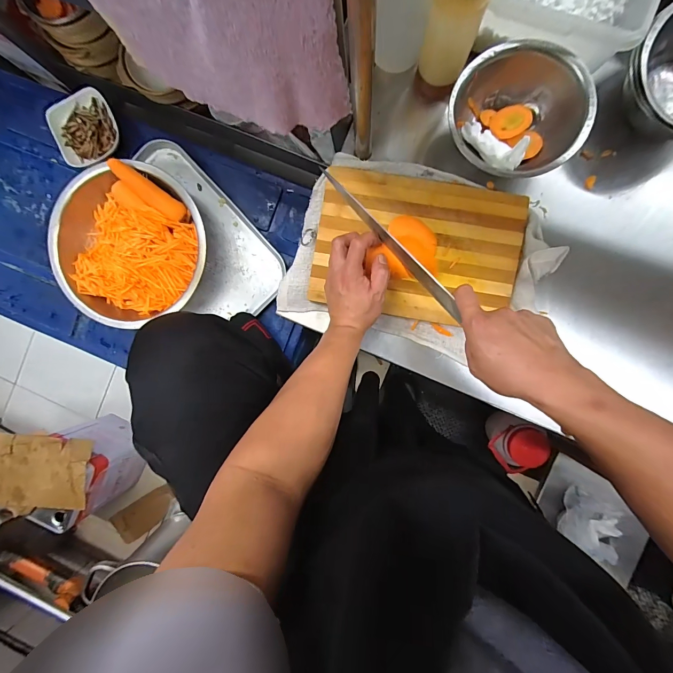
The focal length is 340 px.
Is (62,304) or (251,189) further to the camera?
(62,304)

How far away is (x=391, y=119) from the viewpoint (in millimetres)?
538

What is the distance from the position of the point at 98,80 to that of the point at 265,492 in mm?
984

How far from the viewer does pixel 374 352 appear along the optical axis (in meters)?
0.53

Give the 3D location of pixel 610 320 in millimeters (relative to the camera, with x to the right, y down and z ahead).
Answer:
(405, -24, 502)

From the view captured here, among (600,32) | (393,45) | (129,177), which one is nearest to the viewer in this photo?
(600,32)

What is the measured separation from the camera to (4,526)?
1.16m

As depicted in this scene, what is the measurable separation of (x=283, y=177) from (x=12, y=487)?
1.39m

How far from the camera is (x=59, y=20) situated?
0.66 m

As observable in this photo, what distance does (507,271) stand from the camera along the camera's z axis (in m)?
0.50

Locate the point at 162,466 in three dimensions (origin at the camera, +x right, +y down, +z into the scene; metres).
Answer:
(-0.186, 0.138, 0.363)

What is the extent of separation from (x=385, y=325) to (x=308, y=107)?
309 millimetres

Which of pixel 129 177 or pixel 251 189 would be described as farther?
pixel 251 189

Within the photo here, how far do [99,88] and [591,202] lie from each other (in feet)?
3.35

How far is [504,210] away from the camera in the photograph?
49.5 cm

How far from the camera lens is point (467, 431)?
1329mm

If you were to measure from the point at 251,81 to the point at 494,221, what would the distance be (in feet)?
1.20

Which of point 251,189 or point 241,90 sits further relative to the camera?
point 251,189

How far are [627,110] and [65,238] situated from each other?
41.74 inches

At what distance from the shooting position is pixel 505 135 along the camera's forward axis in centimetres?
48.6

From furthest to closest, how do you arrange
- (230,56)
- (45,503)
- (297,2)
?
(45,503) → (230,56) → (297,2)

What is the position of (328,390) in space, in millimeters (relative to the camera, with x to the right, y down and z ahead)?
(-9, 62, 386)

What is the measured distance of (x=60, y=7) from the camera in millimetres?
653
